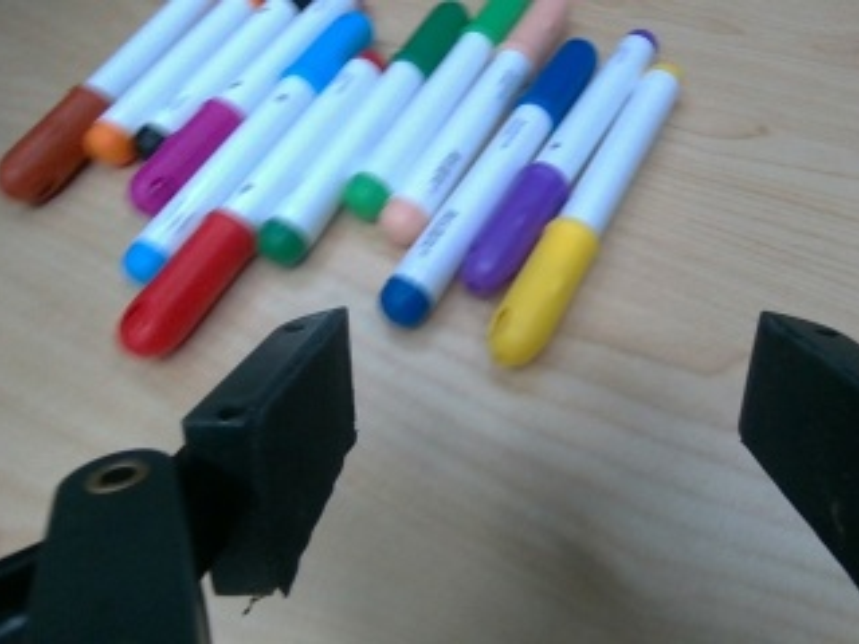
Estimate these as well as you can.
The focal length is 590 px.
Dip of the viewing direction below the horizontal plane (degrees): 58
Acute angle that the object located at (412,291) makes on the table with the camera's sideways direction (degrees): 59
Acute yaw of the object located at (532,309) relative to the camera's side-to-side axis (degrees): 59
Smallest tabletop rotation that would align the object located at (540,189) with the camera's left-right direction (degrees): 57
